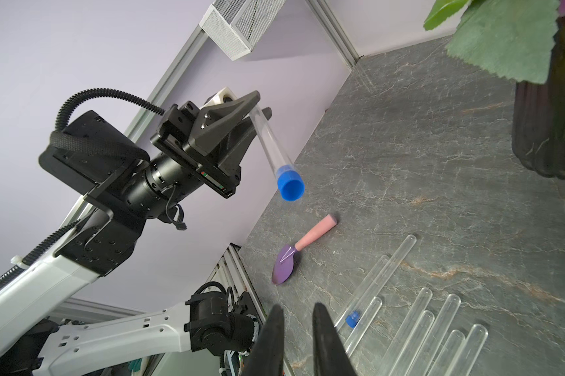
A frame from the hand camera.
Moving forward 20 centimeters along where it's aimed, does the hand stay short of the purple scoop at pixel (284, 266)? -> yep
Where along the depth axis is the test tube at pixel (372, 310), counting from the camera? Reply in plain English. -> Looks like 32.9 centimeters.
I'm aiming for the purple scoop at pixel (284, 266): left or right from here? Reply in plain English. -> Left, as far as I can tell.
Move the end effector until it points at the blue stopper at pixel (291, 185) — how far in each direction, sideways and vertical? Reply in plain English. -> Adjust 0.4 centimeters to the left and 3.4 centimeters up.
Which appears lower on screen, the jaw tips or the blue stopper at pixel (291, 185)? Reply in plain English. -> The jaw tips are lower in the picture.
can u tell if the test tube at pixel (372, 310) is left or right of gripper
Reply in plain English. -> Right for the test tube at pixel (372, 310).
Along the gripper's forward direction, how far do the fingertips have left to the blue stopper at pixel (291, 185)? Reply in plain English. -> About 5.4 centimeters along the axis.
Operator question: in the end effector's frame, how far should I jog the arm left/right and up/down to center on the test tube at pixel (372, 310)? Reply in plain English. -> To center the test tube at pixel (372, 310) on the tool axis, the gripper moves 11.1 centimeters to the right and 20.4 centimeters down.
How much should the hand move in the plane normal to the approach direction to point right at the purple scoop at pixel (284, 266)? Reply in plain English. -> The alignment correction needed for the purple scoop at pixel (284, 266) in the gripper's own frame is 2.8 centimeters to the left and 26.2 centimeters down.
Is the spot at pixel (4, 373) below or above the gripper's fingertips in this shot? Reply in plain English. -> The spot at pixel (4, 373) appears below the gripper's fingertips in the shot.
